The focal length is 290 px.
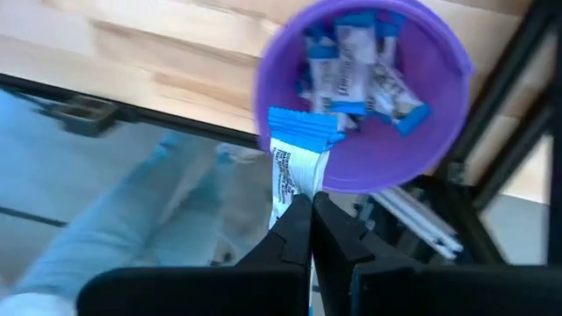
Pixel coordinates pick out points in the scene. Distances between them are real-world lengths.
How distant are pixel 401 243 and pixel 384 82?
258mm

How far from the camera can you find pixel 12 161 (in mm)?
1666

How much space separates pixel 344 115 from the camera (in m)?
0.285

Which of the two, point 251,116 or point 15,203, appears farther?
point 15,203

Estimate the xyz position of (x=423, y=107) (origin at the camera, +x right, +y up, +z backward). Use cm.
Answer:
(11.6, 4.3, -24.0)

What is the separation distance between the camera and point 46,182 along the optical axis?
171.8 centimetres

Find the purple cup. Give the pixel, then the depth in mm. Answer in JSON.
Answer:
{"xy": [439, 132], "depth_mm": 217}

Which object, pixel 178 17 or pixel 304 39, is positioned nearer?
pixel 304 39

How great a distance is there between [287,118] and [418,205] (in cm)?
24.8

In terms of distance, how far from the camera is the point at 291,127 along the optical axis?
0.363ft

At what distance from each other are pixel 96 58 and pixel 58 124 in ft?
0.295

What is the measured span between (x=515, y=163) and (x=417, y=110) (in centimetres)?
16.1

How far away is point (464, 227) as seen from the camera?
273 mm

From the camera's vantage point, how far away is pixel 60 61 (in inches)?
13.65

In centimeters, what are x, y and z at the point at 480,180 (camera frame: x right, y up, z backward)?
(23.4, -2.6, -34.1)

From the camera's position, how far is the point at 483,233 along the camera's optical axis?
0.871 ft

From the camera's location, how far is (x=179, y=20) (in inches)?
11.82

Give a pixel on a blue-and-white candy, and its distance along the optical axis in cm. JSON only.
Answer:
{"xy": [298, 167], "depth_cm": 10.8}

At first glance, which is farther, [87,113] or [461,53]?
[87,113]
